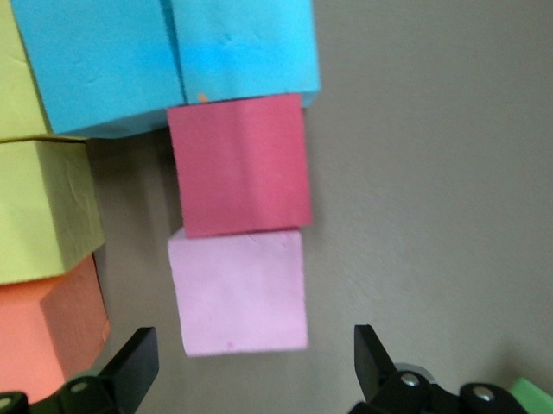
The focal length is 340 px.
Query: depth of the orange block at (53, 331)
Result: Approx. 0.164 meters.
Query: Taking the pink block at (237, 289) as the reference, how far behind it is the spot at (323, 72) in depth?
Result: Approx. 0.041 meters.
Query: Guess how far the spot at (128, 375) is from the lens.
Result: Approx. 0.120 meters.
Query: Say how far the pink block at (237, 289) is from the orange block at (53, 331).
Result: Approx. 0.094 meters.
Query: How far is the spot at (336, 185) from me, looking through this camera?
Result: Approx. 0.215 meters.
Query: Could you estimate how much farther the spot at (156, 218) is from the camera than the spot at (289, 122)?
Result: Approx. 0.069 meters.
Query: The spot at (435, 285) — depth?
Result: Approx. 0.228 meters.
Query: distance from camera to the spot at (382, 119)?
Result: Approx. 0.209 meters.
